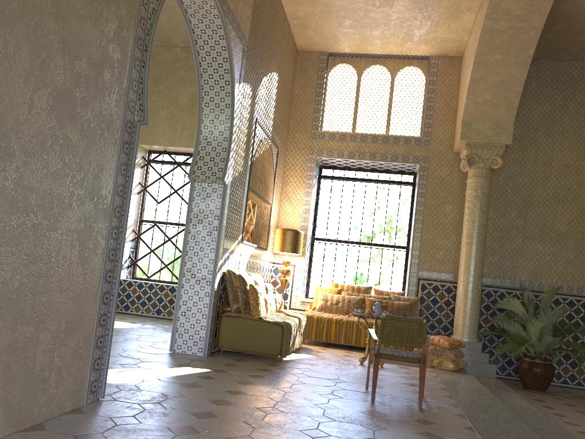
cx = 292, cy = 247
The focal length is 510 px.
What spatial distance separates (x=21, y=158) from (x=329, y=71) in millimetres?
11712

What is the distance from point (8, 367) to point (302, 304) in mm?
10022

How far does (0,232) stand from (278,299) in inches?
301

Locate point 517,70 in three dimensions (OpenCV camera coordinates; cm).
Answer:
(506, -398, 1136)

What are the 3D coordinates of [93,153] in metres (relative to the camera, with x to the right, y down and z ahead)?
(-1.96, -0.93, 4.97)

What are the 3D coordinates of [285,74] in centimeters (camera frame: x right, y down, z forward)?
(-17, -450, 1311)

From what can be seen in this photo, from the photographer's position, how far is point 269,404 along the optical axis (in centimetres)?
617

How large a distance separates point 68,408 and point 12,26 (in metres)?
3.47

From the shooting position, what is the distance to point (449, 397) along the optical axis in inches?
309

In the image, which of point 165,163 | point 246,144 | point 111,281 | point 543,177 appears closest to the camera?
point 111,281

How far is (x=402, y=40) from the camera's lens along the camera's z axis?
13.1 metres

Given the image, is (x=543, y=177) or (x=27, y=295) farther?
(x=543, y=177)

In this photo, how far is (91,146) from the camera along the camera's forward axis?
4.92m

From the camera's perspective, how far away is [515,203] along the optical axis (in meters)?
13.1

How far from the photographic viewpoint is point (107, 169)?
526 cm

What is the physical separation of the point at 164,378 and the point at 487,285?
9.15 m

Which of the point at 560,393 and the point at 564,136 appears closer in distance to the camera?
the point at 560,393

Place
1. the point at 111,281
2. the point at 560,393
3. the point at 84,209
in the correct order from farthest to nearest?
the point at 560,393 > the point at 111,281 > the point at 84,209

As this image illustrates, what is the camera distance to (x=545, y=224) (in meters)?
12.9

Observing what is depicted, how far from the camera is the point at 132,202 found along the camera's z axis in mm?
14944

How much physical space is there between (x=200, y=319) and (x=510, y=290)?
8.21 metres

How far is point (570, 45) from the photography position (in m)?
12.4

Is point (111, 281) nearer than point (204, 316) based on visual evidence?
Yes
